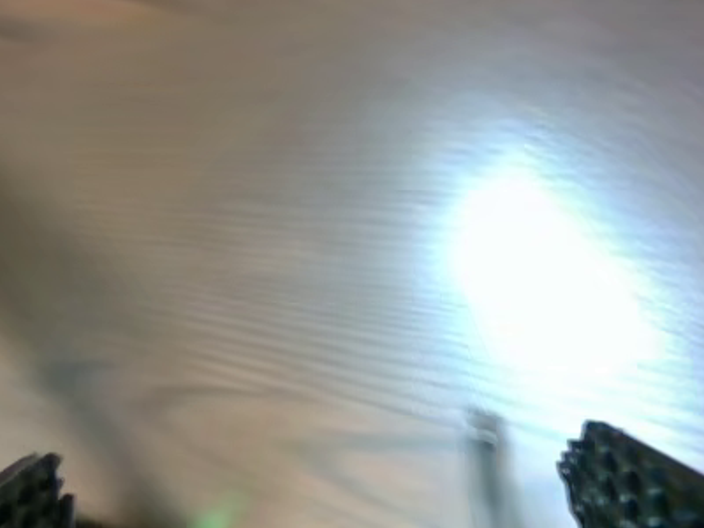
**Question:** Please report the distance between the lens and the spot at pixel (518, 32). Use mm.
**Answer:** Approximately 162 mm.

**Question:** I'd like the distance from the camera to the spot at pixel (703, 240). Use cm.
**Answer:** Roughly 17.3 cm.

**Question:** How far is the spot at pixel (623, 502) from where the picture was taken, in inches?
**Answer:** The spot at pixel (623, 502) sits about 3.4 in away.

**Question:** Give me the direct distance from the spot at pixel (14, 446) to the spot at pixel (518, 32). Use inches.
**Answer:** Estimated: 18.1 in.

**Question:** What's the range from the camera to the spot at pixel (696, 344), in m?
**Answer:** Estimated at 0.189 m.

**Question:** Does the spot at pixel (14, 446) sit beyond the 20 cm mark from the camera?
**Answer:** yes

